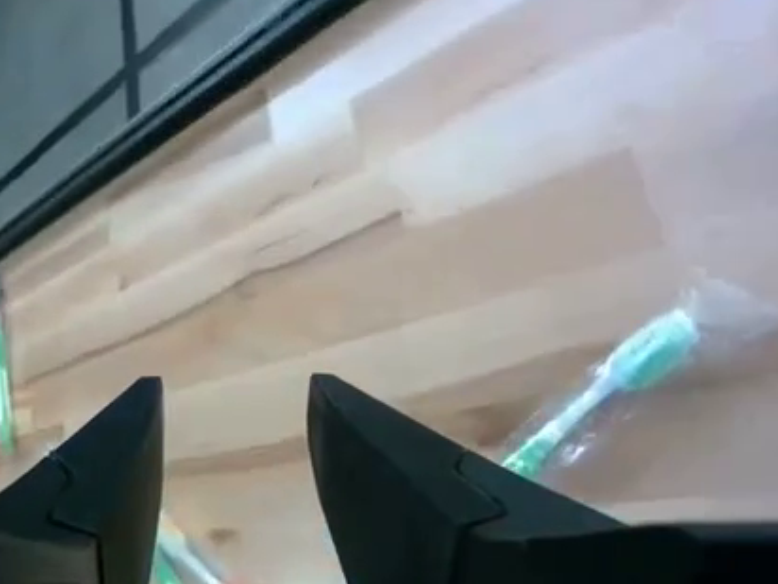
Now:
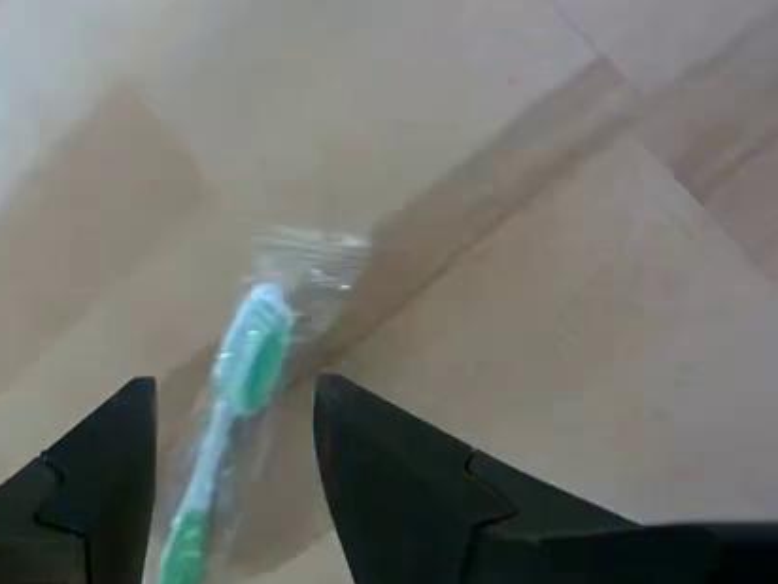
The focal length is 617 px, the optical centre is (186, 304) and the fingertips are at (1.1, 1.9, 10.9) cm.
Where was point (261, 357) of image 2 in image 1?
[659, 357]
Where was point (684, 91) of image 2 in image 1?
out of view
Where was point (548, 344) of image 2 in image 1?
out of view
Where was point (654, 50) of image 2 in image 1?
out of view
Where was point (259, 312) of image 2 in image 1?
[671, 327]
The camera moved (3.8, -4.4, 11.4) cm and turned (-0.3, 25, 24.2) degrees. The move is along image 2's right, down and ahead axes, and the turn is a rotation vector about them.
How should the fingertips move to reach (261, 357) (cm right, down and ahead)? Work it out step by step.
Match in image 1: (659, 357)
Lens distortion: small
With the camera's turn undone = (659, 357) rotated by (0.3, -25, -24.2) degrees = (313, 233)
Disparity in y = 233 - 357 = -124 px
Pixels from centre = 233 - 304 = -71 px
Depth = (focal length * move down - pixels from centre * move ahead) / disparity = (617 * (-4.4) - (-71) * 11.4) / (-124) = (-2714.8 - (-809.4)) / (-124) = -1905.4 / (-124) = 15.4 cm
Right of the camera = (x - centre x) * depth / focal length = (261 - 186) * 15.4 / 617 = 1.9 cm
Down from the camera = (y - centre y) * depth / focal length = (357 - 304) * 15.4 / 617 = 1.3 cm
From the fingertips = (right, down, depth) - fingertips = (1.9, 1.3, 15.4) - (1.1, 1.9, 10.9) = (0.8, -0.6, 4.5) cm
Is that point where the fingertips would close? no
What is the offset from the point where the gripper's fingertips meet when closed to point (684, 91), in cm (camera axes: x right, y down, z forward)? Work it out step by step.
Match in image 1: out of view, so can't triangulate
Estimated depth: about 12.0 cm
Right of the camera: about 9.9 cm
Down from the camera: about -4.2 cm
From the fingertips = (right, down, depth) - fingertips = (9.9, -4.2, 12.0) - (1.1, 1.9, 10.9) = (8.8, -6.1, 1.1) cm
Is that point where the fingertips would close? no
